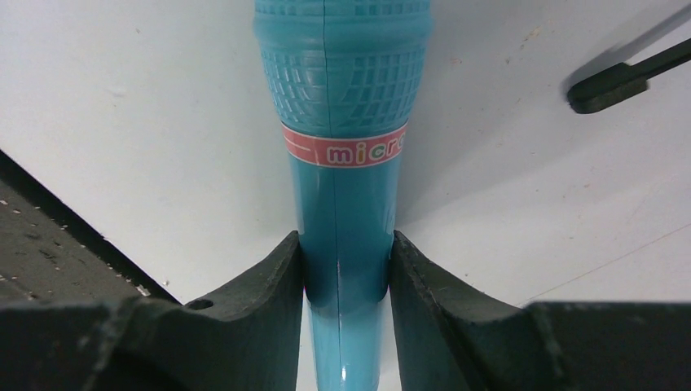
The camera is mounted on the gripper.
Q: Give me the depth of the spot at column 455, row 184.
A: About 0.151 meters.
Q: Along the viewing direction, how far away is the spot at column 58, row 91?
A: About 0.120 meters.
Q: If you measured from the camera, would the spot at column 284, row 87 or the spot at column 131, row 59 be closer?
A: The spot at column 284, row 87.
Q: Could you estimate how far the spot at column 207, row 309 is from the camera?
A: About 0.070 meters.
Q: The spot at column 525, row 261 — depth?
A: About 0.176 meters.
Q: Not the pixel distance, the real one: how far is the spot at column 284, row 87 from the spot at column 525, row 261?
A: About 0.150 meters.
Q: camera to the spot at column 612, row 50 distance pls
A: About 0.129 meters.
